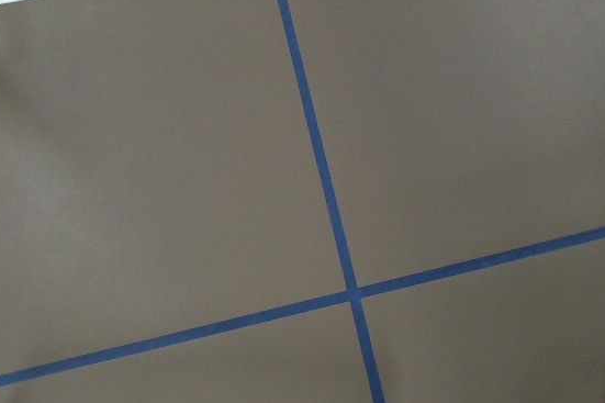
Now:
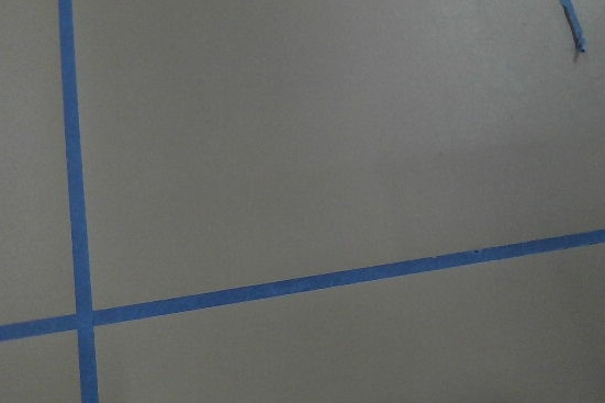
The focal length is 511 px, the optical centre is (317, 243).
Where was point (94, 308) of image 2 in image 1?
[358, 285]
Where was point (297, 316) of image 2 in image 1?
[506, 281]
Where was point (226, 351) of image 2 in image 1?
[457, 310]
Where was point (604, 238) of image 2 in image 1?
out of view
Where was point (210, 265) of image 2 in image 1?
[435, 248]
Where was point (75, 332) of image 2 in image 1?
[348, 303]
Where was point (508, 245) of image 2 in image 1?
out of view
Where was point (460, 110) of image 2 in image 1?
out of view
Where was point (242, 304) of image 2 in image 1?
[463, 275]
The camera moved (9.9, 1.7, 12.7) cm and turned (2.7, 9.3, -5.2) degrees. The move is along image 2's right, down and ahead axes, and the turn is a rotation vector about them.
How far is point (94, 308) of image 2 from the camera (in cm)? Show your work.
Match in image 1: (358, 285)
Lens distortion: small
Corrected for the turn = (358, 285) rotated by (-2.7, -9.3, 5.2) degrees = (270, 309)
Shift in x = 270 - 94 = 176 px
Pixels from centre = 270 - 317 = -47 px
Depth = (focal length * move right - pixels from centre * move ahead) / shift = (511 * 9.9 - (-47) * 12.7) / 176 = (5058.9 - (-596.9)) / 176 = 5655.8 / 176 = 32.1 cm
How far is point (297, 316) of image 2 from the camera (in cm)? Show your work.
Match in image 1: (506, 281)
Lens distortion: small
Corrected for the turn = (506, 281) rotated by (-2.7, -9.3, 5.2) degrees = (412, 316)
Shift in x = 412 - 297 = 115 px
Pixels from centre = 412 - 317 = 95 px
Depth = (focal length * move right - pixels from centre * move ahead) / shift = (511 * 9.9 - 95 * 12.7) / 115 = (5058.9 - 1206.5) / 115 = 3852.4 / 115 = 33.5 cm
